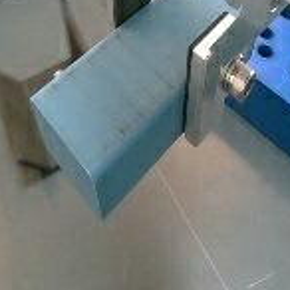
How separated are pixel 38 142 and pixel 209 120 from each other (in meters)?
0.263

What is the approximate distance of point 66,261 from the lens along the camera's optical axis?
0.292 metres

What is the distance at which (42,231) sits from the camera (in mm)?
307

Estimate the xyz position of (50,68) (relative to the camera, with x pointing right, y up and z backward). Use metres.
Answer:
(-0.125, 0.076, -0.412)

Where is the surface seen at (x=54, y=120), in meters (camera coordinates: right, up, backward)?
(-0.032, 0.007, -0.111)

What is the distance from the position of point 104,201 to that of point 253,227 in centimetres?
23.5

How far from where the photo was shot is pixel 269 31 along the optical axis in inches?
14.82

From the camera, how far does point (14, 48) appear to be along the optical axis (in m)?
0.444

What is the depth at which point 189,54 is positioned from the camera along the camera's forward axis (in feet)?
0.355

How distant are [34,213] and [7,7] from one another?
0.987ft

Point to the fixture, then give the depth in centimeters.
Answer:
[20, 113], 35.4 centimeters

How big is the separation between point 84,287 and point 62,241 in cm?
4.2

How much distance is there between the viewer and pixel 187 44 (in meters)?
0.128

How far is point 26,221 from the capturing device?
312mm

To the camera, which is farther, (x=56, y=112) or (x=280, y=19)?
(x=280, y=19)

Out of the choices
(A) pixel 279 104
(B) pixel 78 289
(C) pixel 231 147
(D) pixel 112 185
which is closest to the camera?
(D) pixel 112 185

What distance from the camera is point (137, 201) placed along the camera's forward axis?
322mm

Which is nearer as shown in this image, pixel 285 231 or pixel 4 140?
pixel 285 231
